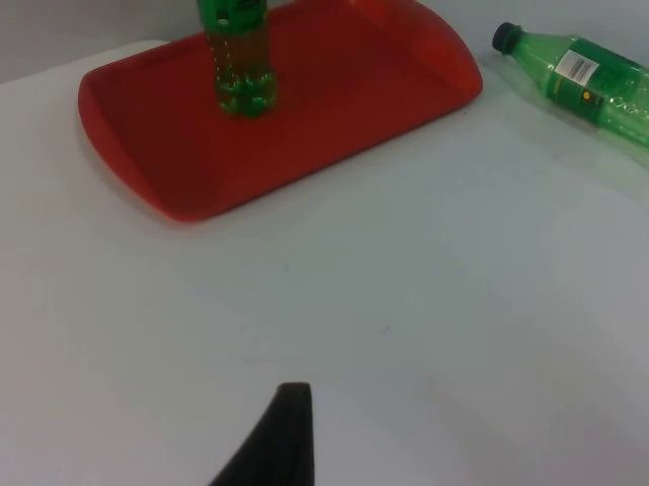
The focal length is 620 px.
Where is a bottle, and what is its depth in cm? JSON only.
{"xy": [235, 24], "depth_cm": 53.5}
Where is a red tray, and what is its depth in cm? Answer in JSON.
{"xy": [370, 70], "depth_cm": 66.3}
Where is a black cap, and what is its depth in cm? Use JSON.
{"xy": [508, 34], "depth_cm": 63.5}
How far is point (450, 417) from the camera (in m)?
0.413
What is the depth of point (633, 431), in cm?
40.5
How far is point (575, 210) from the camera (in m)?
0.533
